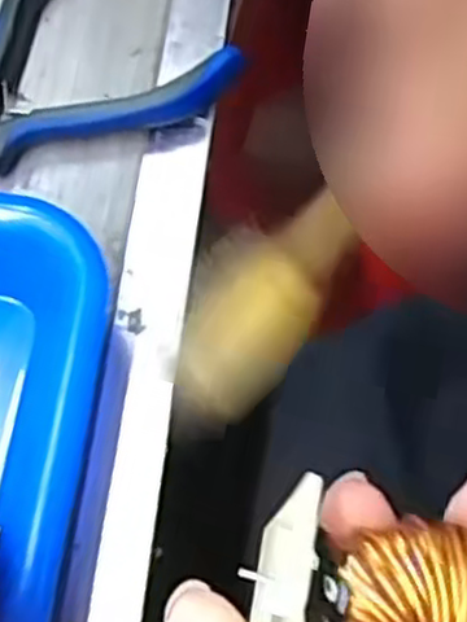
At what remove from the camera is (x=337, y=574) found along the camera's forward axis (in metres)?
0.158

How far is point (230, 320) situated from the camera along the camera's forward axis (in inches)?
6.76

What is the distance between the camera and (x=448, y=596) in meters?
0.163

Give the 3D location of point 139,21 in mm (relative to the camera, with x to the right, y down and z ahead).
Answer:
(-32, -99, 302)

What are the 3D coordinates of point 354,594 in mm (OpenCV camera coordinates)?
(19, 45, 156)

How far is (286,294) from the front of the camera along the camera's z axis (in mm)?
171

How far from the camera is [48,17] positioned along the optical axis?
11.98 inches

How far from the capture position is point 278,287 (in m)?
0.172

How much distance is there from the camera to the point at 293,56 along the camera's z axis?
0.762 metres

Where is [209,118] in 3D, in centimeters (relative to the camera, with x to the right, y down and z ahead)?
(-0.8, -6.2, 28.9)

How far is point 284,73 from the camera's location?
0.765m

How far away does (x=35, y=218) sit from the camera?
24.5 centimetres
